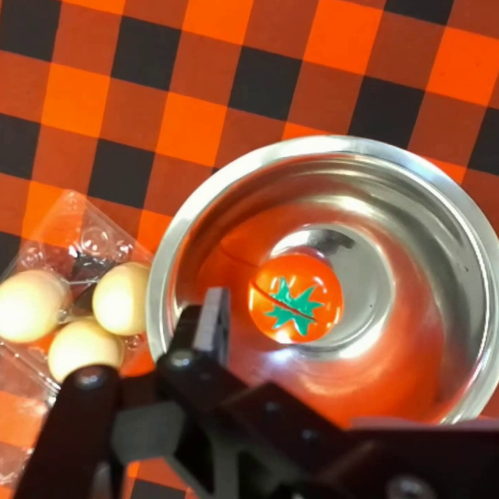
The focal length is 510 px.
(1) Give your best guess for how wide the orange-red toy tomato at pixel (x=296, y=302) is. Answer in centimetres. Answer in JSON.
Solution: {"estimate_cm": 5.6}
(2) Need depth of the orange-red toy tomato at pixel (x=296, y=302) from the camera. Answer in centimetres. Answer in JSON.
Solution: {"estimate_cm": 29.9}
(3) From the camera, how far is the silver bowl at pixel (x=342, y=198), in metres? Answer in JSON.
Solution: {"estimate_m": 0.311}
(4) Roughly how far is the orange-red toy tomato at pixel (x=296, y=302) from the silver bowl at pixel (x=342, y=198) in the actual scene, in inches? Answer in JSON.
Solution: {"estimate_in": 2.8}
